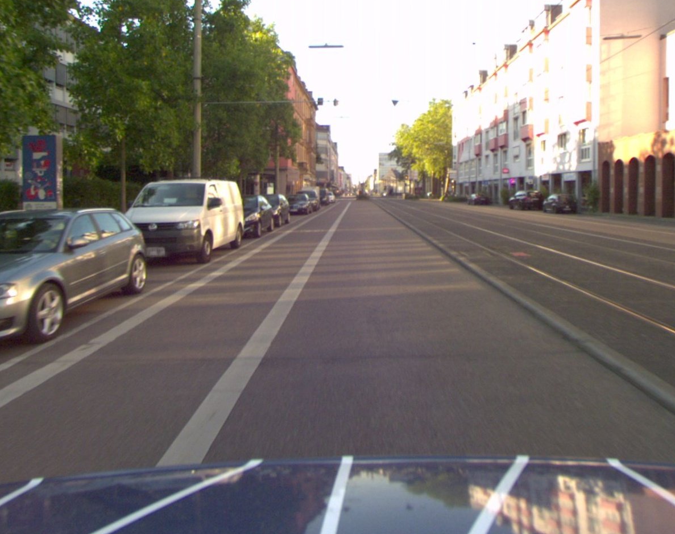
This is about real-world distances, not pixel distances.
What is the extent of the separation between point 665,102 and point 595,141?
5.21m

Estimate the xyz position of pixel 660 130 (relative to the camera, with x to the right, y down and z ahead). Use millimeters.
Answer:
(22661, -9563, 34875)

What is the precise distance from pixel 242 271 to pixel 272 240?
6.56 metres

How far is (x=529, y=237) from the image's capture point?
69.3ft

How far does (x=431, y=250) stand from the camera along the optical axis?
16352mm

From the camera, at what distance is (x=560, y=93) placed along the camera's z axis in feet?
137

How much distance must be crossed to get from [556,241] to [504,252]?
459cm

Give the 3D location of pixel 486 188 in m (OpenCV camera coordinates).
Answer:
(19.56, -10.39, 66.71)

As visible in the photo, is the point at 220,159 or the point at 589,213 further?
the point at 589,213

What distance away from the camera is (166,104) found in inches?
976

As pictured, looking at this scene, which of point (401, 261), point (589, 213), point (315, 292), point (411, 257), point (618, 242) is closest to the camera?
point (315, 292)

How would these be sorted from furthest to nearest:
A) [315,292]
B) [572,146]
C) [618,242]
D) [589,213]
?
[589,213] → [572,146] → [618,242] → [315,292]

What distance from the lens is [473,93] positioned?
251 ft

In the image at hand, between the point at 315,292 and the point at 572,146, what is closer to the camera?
the point at 315,292

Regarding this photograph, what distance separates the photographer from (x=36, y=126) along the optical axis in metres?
9.97

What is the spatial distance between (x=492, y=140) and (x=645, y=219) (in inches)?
1382

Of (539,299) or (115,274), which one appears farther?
(539,299)

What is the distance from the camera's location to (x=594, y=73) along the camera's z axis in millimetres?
35311

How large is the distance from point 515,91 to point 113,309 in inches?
2157

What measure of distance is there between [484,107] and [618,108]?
34470mm

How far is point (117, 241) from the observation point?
26.1 ft

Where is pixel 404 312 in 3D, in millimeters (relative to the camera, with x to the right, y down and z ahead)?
(1095, 706, 8557)

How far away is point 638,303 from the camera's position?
882 centimetres
